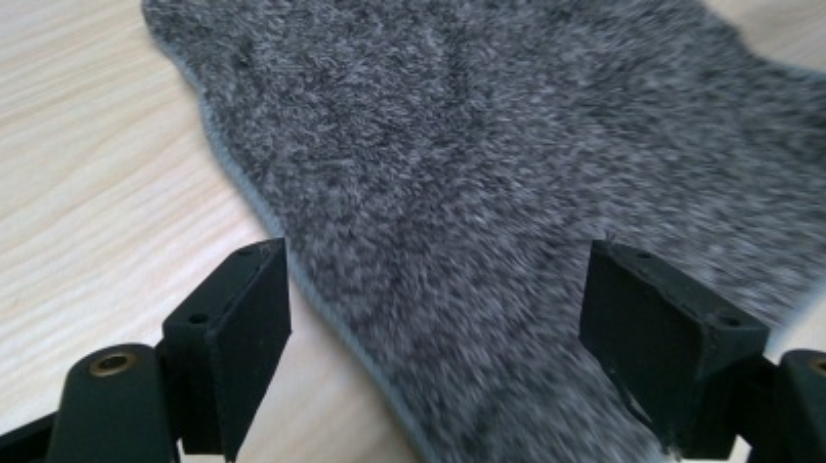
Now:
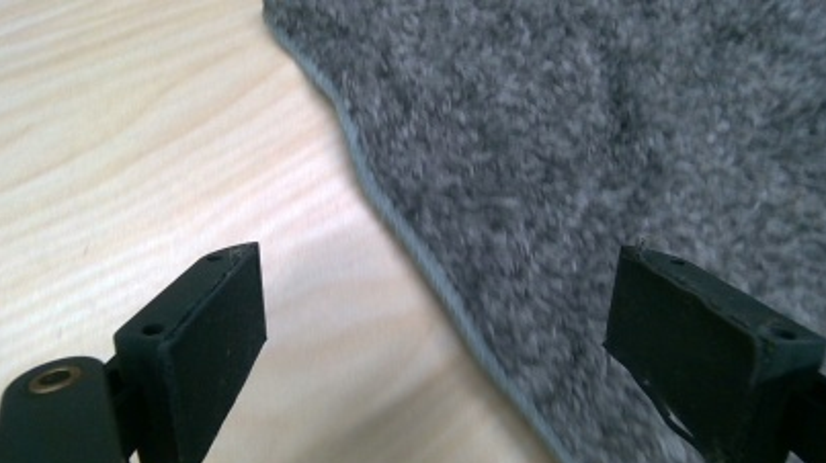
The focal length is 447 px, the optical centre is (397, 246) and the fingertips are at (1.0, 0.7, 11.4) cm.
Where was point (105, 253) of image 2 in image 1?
[35, 302]
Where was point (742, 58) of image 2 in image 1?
[567, 31]
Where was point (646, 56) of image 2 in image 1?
[477, 33]
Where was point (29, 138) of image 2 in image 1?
out of view
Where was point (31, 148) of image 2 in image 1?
out of view
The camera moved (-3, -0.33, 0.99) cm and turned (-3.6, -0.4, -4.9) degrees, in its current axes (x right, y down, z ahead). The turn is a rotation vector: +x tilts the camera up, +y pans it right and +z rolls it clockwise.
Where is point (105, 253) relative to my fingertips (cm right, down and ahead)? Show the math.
In image 1: (35, 302)
Lens distortion: small
Without the rotation = (35, 302) rotated by (3.6, 0.4, 4.9) degrees = (39, 243)
Disparity in x = 39 - 105 = -66 px
Pixels from centre = 39 - 397 = -358 px
Depth = (focal length * move right - pixels from centre * move ahead) / disparity = (447 * (-3) - (-358) * 0.99) / (-66) = (-1341 - (-354.42)) / (-66) = -986.58 / (-66) = 14.9 cm
Right of the camera ~ -9.9 cm
Down from the camera ~ 0.2 cm
From the fingertips = (right, down, depth) - fingertips = (-9.9, 0.2, 14.9) - (1.0, 0.7, 11.4) = (-10.9, -0.5, 3.5) cm
Would closing now pinch that exact spot? no
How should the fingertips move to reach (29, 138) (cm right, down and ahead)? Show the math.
In image 1: out of view, so can't triangulate
Depth by eye ~ 16.3 cm
Right of the camera ~ -13.6 cm
Down from the camera ~ -4.0 cm
From the fingertips = (right, down, depth) - fingertips = (-13.6, -4.0, 16.3) - (1.0, 0.7, 11.4) = (-14.6, -4.7, 4.9) cm
Would closing now pinch that exact spot? no
